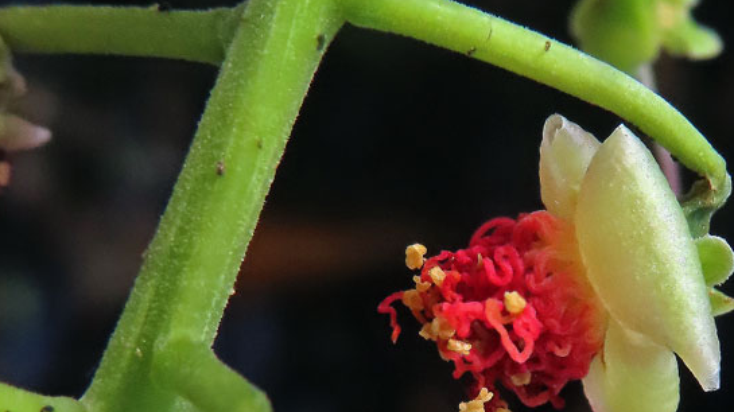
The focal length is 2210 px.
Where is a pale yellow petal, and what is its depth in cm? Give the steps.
Location: (645, 253)
Opposite edges: (599, 147), (707, 389)
Apparent size = sqrt((707 - 599)^2 + (389 - 147)^2) = 265 px
Actual size ≈ 1.0 cm
Depth = focal length * actual size / apparent size = 2210 * 1.0 / 265 = 8.3 cm
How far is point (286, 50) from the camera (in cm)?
8.9
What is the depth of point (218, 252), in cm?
8.8
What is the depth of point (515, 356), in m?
0.09
